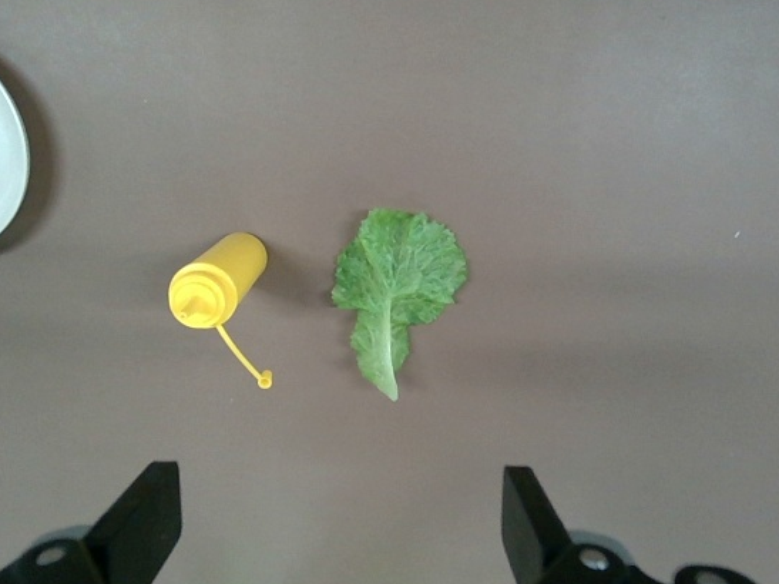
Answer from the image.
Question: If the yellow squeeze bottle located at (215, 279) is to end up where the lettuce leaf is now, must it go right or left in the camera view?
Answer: right

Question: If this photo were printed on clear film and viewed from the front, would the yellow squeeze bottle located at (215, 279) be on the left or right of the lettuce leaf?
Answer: left

